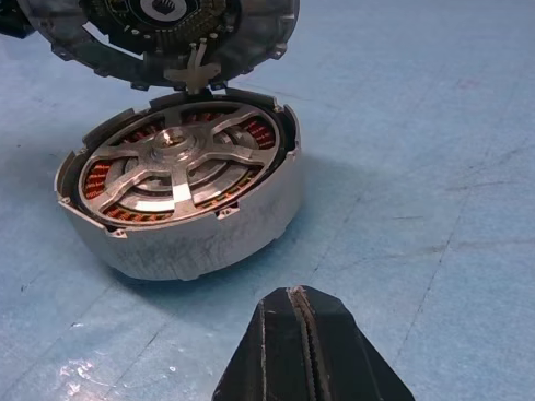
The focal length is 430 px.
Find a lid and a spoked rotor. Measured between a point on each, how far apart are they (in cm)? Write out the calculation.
Lid: pixel (161, 18), depth ≈ 17.8 cm
Spoked rotor: pixel (176, 154), depth ≈ 17.6 cm
Gap across the image ≈ 5.8 cm
Depth gap = 17.8 − 17.6 = 0.2 cm
Distance = √(gap across the image² + depth gap²) = √(5.8² + 0.2²) = 5.8 cm
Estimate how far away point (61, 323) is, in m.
0.166
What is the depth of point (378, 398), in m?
0.065
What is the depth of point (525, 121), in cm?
19.9
